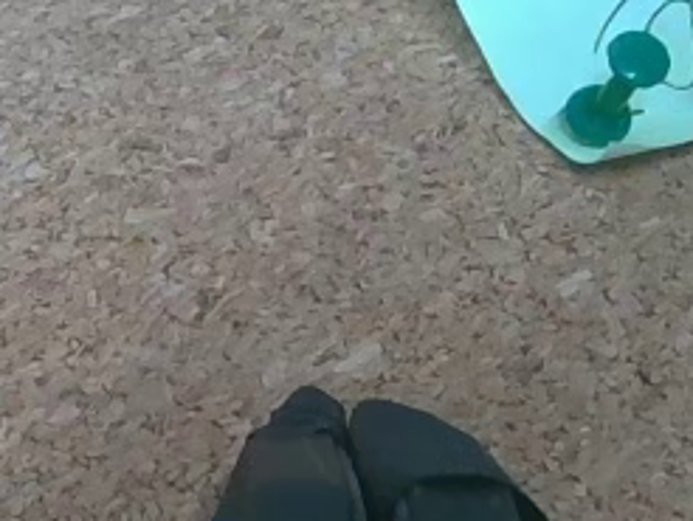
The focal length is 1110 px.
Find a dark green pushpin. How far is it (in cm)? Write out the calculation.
Pixel: (598, 114)
Endpoints: (578, 142), (655, 37)
Span in pixels = sqrt((655 - 578)**2 + (142 - 37)**2) = 130 px
Physical span ~ 1.4 cm
Distance = focal length * physical span / span in pixels = 1110 * 1.4 / 130 = 12.0 cm
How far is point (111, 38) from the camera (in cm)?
13.2
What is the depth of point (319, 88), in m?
0.129
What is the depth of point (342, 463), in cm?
8.6
